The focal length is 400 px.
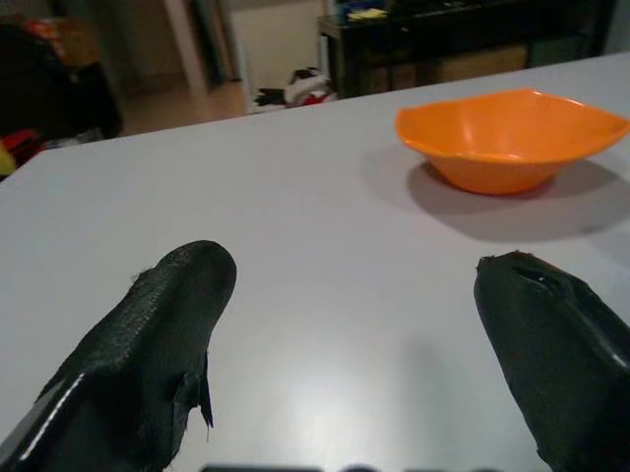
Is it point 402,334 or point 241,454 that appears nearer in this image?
point 241,454

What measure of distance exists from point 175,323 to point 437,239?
0.284 meters

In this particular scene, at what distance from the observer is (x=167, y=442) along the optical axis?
0.070 meters

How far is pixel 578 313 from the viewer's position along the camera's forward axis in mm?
69

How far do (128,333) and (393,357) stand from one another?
196 millimetres

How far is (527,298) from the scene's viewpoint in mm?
81

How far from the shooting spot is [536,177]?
327mm

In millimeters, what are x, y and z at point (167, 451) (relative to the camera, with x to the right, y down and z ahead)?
(-26, 38, 70)

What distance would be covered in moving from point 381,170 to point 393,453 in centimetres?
30.4

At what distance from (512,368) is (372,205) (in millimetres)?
302

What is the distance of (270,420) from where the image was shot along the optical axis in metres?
0.213

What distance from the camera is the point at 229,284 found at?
0.103 meters

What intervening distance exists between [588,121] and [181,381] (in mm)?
412

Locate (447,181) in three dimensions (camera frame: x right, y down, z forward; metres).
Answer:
(0.129, -0.055, 0.401)

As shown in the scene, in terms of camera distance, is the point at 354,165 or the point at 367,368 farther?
the point at 354,165

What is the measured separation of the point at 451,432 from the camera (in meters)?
0.195

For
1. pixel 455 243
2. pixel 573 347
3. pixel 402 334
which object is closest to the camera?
pixel 573 347

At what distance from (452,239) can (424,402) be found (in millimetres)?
152

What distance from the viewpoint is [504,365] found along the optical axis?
0.089 m

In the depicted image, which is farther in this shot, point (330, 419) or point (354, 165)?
point (354, 165)

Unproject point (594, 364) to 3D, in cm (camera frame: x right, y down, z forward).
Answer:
(4.4, 2.0, 6.3)

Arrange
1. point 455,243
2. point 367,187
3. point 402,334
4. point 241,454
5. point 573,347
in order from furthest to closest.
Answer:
1. point 367,187
2. point 455,243
3. point 402,334
4. point 241,454
5. point 573,347

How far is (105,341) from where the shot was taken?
6.1cm
